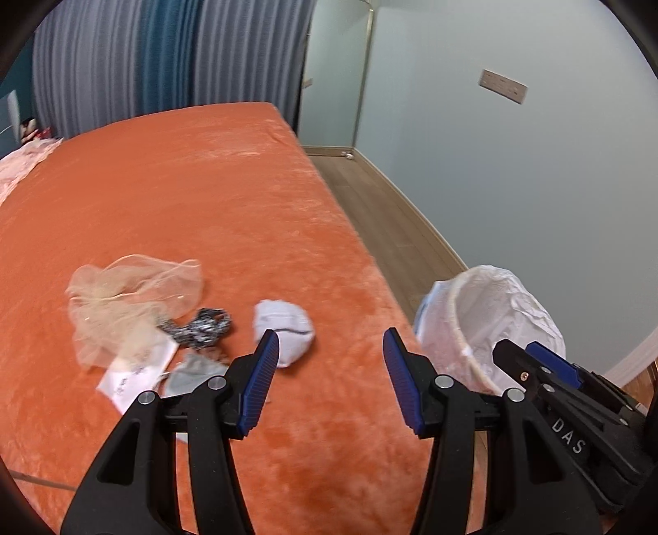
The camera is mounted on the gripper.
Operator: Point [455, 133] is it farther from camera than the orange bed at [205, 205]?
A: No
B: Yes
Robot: B
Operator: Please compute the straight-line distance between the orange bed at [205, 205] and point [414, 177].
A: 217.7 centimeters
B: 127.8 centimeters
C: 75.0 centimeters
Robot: B
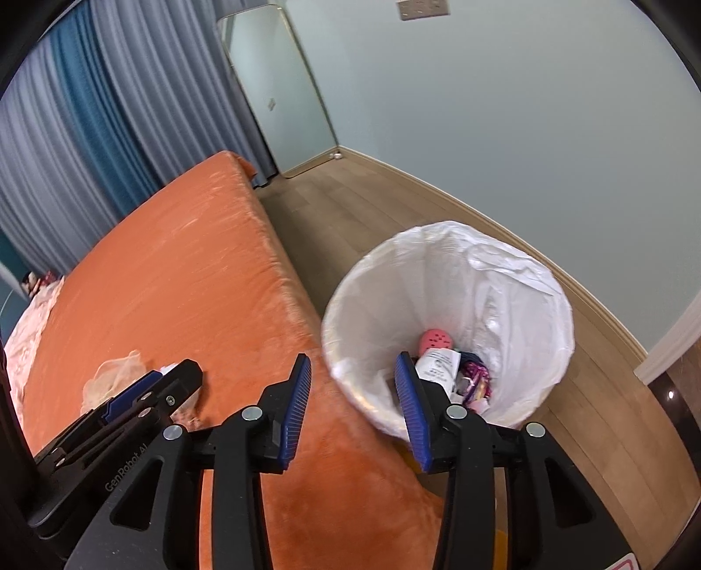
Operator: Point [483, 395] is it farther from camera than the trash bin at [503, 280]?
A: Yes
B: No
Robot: A
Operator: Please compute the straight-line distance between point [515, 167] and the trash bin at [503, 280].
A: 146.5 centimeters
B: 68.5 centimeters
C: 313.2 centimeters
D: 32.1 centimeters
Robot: B
